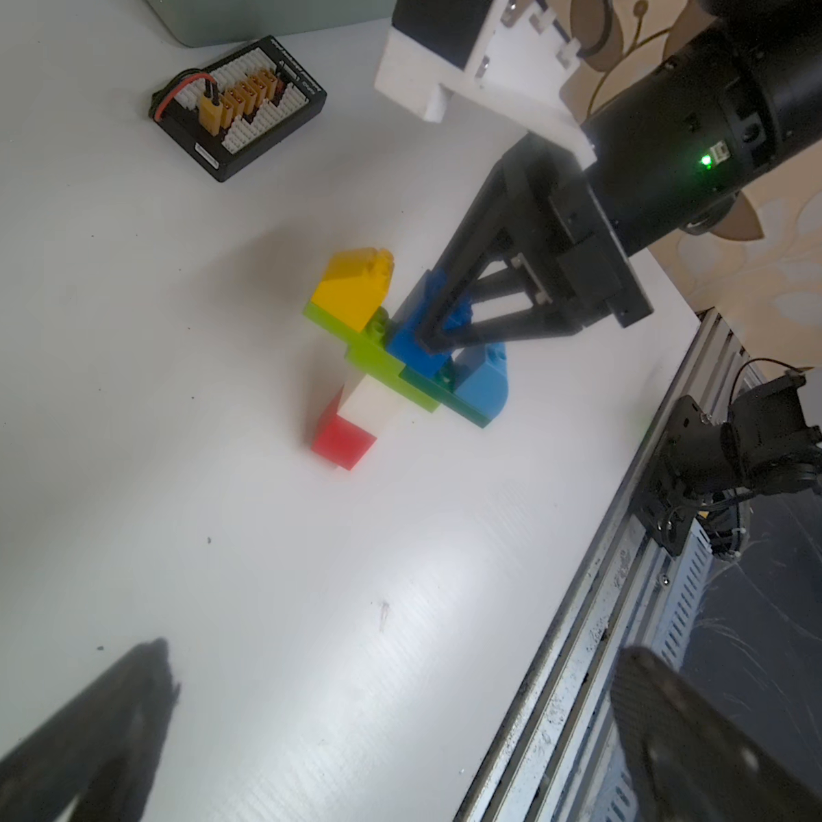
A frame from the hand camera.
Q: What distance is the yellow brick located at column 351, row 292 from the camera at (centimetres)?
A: The yellow brick located at column 351, row 292 lies at roughly 24.0 centimetres from the camera.
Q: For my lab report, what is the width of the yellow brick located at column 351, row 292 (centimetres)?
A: The width of the yellow brick located at column 351, row 292 is 3.4 centimetres.
